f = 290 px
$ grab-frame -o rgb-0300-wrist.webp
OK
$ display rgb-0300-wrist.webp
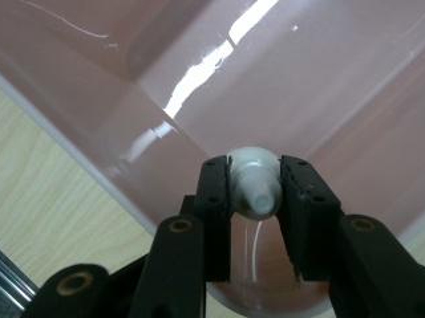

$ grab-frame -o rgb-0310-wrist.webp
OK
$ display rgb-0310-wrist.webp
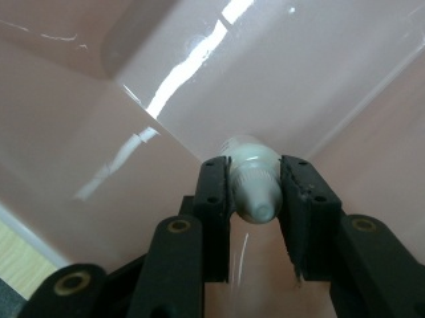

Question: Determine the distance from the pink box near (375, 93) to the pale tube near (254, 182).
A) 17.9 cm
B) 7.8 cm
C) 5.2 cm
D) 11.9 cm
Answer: D)

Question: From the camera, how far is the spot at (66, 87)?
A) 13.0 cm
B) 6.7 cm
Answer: A)

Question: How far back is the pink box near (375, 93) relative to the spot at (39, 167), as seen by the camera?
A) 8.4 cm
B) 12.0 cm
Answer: A)

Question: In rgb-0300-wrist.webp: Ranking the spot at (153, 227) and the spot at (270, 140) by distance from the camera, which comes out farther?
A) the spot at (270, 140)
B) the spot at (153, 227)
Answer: A)

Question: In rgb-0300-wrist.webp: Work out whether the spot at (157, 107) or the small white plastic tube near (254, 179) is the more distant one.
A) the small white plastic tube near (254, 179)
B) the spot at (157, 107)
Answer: B)

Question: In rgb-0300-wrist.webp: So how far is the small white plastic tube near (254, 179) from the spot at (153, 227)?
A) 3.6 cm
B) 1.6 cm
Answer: A)

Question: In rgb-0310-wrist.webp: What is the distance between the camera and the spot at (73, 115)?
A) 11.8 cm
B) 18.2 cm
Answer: A)

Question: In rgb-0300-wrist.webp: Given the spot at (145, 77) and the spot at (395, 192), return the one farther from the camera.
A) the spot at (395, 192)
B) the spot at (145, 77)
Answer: B)

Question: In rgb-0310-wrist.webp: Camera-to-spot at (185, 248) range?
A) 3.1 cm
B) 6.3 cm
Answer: B)

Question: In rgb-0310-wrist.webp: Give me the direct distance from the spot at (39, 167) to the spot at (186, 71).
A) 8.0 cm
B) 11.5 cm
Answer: B)

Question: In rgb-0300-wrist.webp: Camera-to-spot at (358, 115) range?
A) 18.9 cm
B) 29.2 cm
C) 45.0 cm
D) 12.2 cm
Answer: A)

